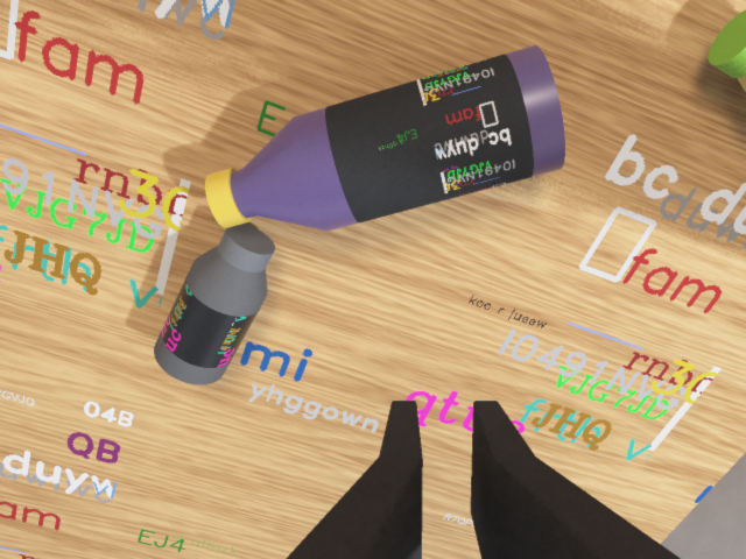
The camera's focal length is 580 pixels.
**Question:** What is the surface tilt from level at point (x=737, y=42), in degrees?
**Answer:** 90

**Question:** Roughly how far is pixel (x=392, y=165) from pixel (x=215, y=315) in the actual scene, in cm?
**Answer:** 13.6

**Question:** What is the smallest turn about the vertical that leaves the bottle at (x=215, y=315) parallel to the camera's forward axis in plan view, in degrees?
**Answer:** 29

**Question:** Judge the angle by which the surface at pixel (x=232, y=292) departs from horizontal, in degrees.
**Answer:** 31

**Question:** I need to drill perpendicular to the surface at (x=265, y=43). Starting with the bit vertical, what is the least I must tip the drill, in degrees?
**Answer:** 0

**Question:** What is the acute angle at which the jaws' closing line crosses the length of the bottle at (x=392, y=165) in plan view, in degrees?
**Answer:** 15

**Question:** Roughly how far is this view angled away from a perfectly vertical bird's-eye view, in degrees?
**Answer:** 28

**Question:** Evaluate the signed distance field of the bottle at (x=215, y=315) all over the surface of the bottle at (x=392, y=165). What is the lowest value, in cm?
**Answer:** 0.5

